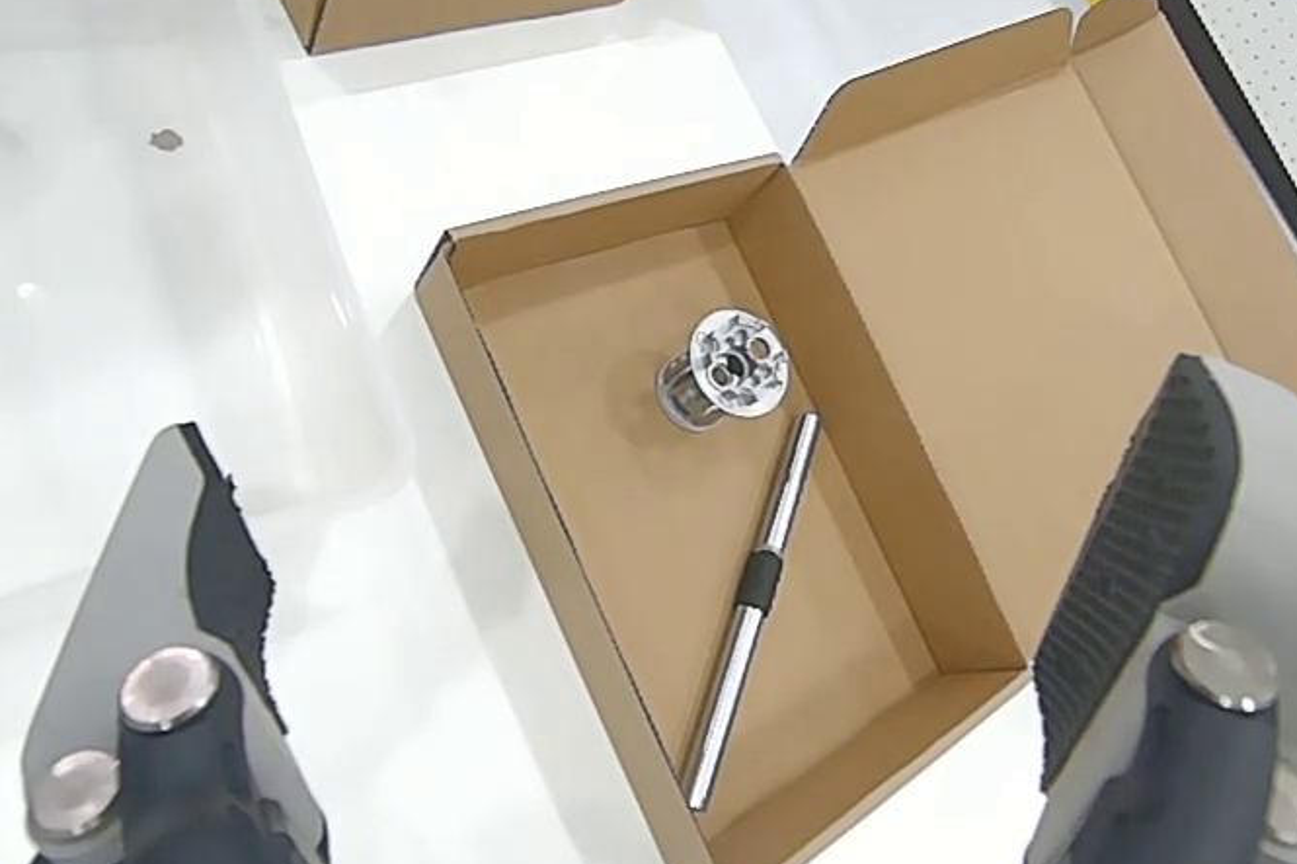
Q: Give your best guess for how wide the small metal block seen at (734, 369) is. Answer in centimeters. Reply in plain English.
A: In reality, the small metal block seen at (734, 369) is 5.0 centimeters wide.
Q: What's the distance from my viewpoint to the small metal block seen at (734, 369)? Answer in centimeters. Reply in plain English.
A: From the viewpoint of this photo, the small metal block seen at (734, 369) is 47.4 centimeters away.
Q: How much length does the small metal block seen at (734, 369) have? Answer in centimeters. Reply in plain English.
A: The maximum extent of the small metal block seen at (734, 369) is roughly 7.2 centimeters.
